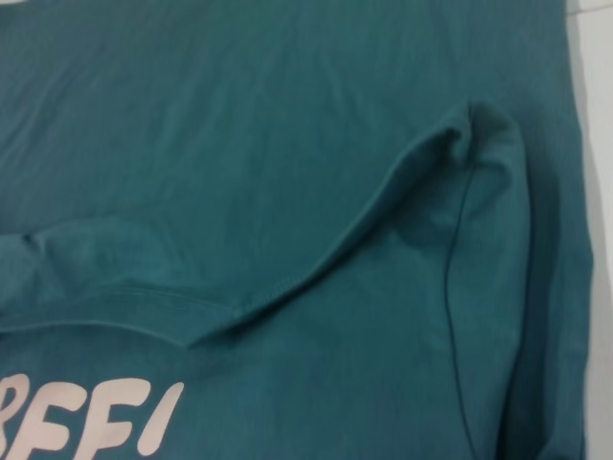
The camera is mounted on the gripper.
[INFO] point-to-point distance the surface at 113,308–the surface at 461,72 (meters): 0.23
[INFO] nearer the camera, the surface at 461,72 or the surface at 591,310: surface at 591,310
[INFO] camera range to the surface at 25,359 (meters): 0.34
